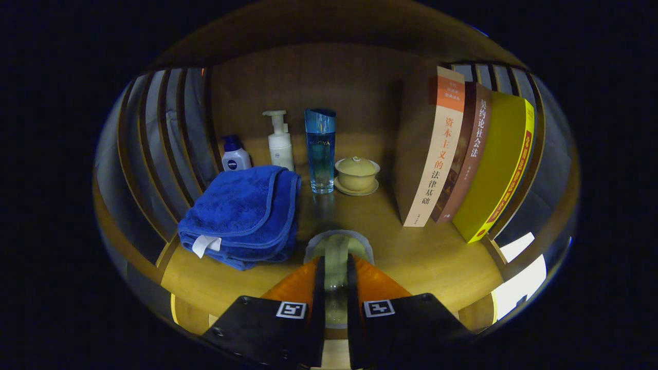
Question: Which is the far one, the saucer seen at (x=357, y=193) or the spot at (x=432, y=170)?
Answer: saucer seen at (x=357, y=193)

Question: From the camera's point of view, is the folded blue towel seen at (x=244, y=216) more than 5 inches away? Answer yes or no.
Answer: yes

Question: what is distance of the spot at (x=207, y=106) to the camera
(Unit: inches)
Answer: 10.2

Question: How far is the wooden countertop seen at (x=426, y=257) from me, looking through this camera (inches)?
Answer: 8.1

